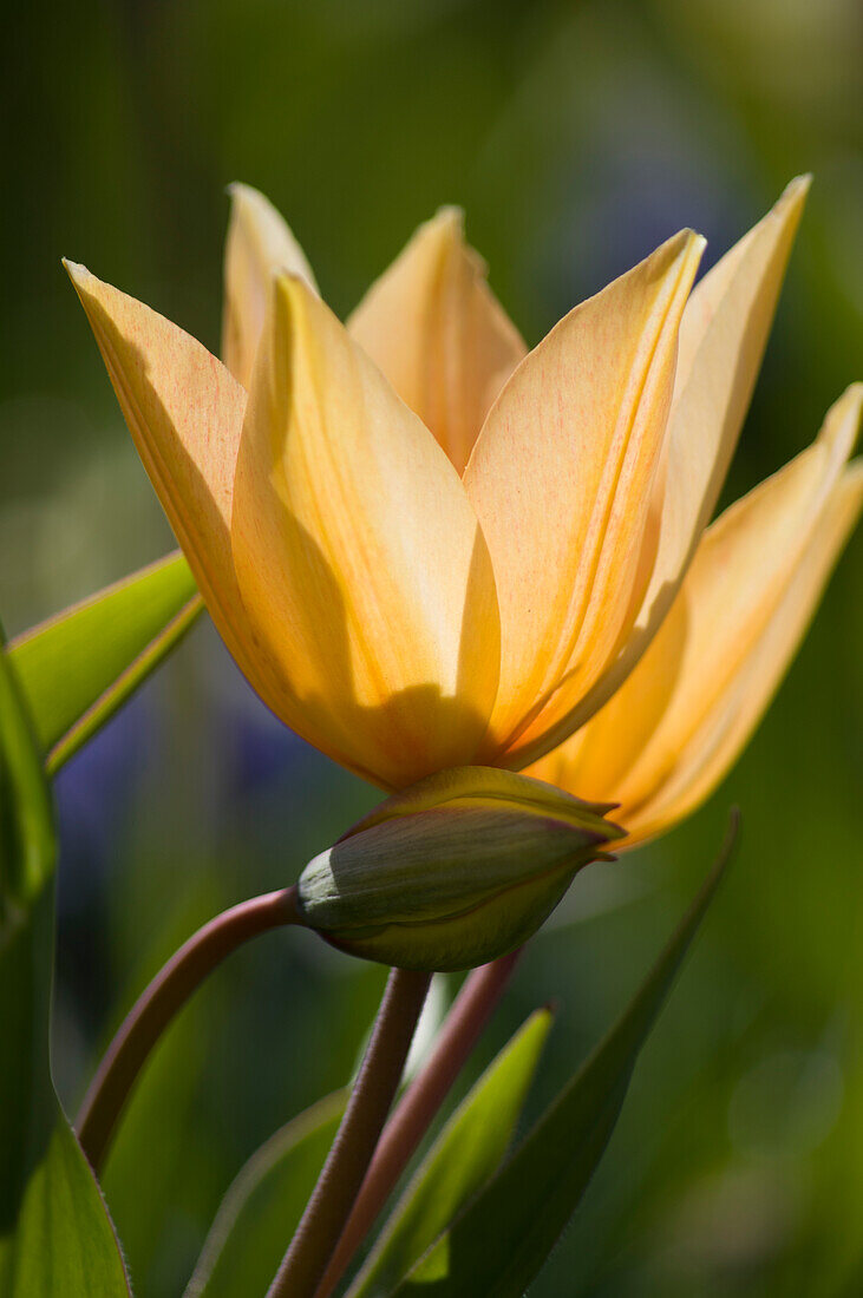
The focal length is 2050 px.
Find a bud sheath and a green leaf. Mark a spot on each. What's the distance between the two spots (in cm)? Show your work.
Bud sheath: pixel (453, 869), depth ≈ 14.9 cm
Green leaf: pixel (102, 651), depth ≈ 16.9 cm
Difference in the image plane ≈ 3.3 cm
Depth difference = 16.9 - 14.9 = 2.0 cm
Straight-line distance = √(difference in the image plane² + depth difference²) = √(3.3² + 2.0²) = 3.9 cm
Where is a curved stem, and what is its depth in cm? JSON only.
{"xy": [167, 1008], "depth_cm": 16.1}
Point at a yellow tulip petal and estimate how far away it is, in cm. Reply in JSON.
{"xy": [707, 414], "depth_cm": 16.3}
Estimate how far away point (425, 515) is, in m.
0.157
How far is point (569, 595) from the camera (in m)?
0.161
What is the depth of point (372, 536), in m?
0.156
